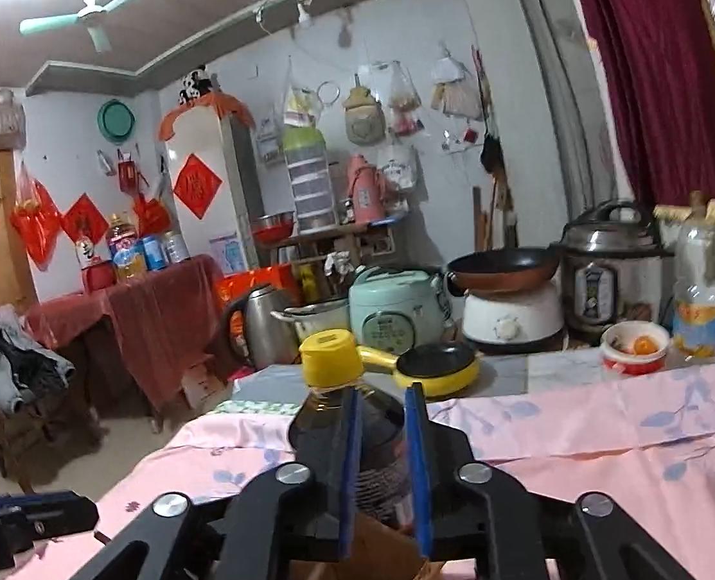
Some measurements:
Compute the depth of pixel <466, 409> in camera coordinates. 54 centimeters.
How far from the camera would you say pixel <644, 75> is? 62 centimeters.
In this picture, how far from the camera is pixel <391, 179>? 224 centimeters.
